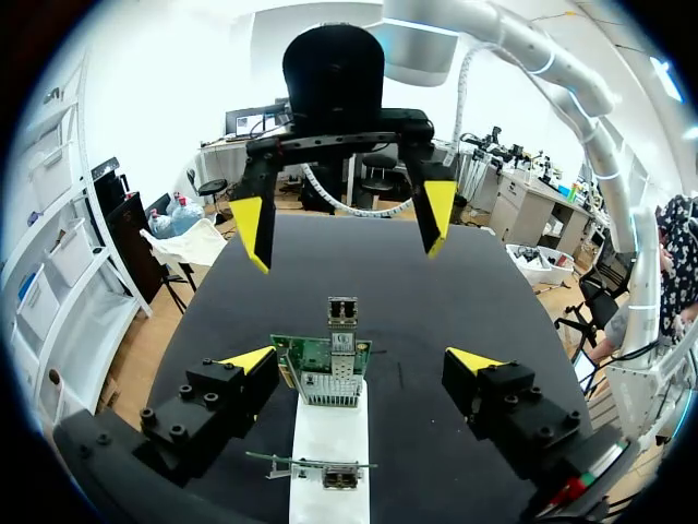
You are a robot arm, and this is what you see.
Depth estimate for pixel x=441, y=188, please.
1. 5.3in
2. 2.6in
1
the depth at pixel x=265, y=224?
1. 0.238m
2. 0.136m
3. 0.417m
2
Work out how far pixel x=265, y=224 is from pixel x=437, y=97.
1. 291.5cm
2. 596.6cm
1
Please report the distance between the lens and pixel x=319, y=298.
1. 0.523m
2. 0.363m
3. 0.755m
2
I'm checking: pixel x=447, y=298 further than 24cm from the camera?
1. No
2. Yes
2
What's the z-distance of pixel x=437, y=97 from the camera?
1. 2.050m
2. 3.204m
1
